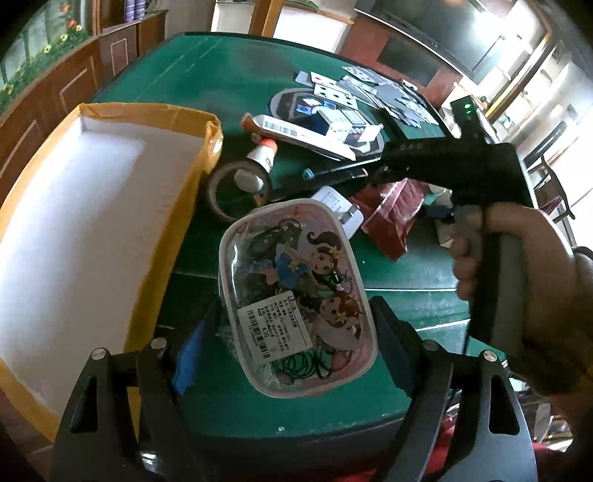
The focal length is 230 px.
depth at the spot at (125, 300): 13.3 cm
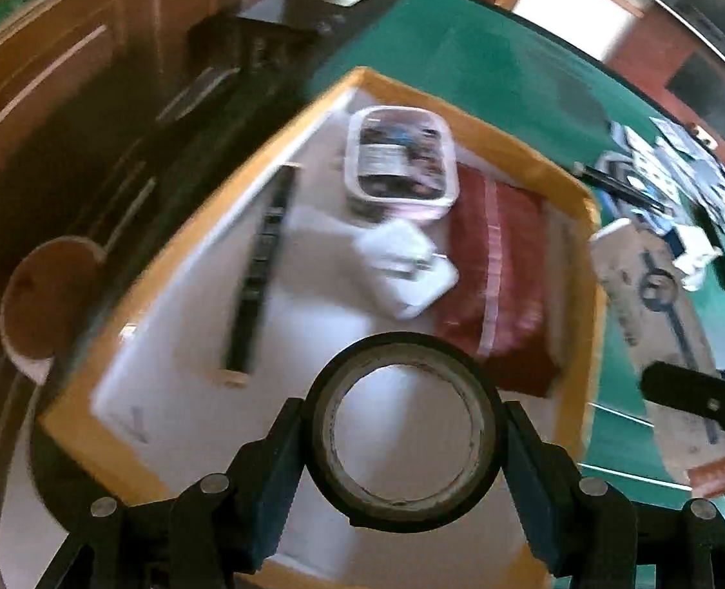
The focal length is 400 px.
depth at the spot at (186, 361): 18.2 cm
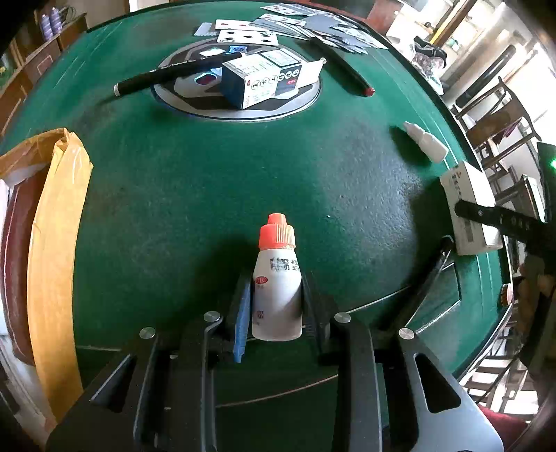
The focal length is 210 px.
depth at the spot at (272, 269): 10.6 cm
